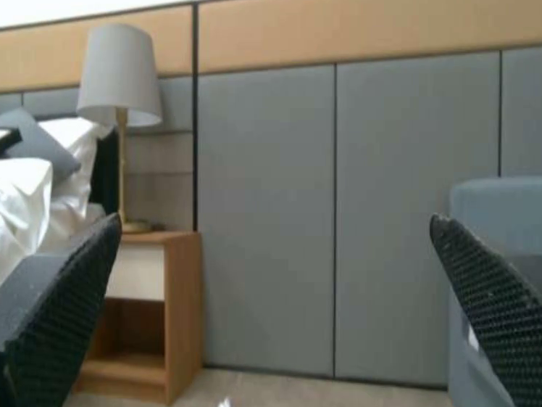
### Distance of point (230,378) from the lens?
132.9 cm

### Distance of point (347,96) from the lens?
130.7 cm

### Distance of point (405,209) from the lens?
127.4 cm

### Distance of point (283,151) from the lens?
135.3 cm

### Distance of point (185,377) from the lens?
125.7 cm

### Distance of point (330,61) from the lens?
131.6 cm

